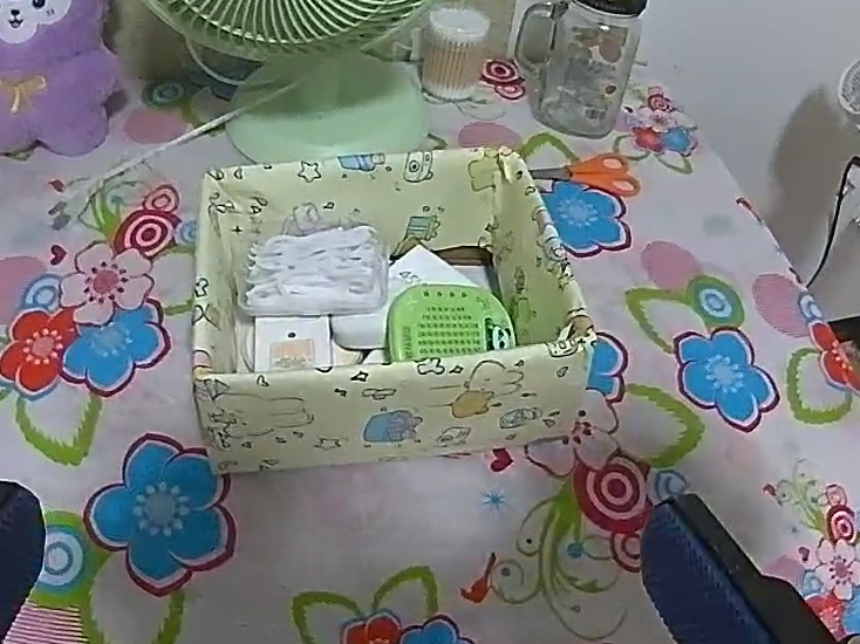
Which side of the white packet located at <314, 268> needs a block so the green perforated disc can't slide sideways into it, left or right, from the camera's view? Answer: Right
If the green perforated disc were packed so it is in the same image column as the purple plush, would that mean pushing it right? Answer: No
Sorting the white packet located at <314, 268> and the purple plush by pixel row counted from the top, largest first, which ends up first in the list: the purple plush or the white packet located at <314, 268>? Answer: The white packet
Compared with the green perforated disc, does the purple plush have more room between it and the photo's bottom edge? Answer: Yes
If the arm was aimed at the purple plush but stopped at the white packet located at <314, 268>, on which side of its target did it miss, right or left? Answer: Right
